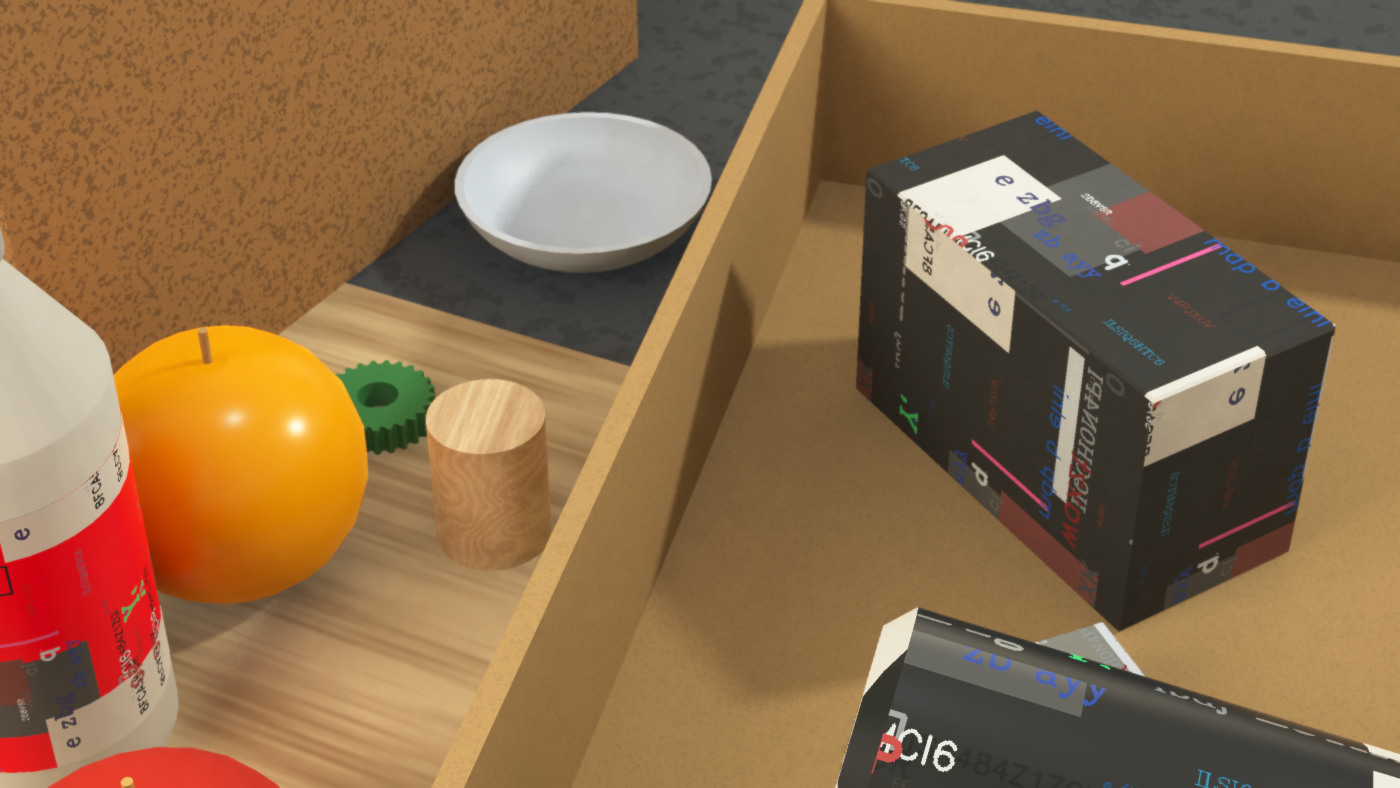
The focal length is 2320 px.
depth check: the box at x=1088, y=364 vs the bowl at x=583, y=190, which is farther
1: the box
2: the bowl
2
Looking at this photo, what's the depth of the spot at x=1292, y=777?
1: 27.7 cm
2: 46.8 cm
2
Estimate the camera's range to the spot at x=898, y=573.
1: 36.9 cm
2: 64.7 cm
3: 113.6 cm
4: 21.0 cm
2
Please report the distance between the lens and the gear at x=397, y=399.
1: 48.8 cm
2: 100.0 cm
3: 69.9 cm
3
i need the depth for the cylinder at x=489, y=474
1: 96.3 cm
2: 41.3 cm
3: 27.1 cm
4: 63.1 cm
4
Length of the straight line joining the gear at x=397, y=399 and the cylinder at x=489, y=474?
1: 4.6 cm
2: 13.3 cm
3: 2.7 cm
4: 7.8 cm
4
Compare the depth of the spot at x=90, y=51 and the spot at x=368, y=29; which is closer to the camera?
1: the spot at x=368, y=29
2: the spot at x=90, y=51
2
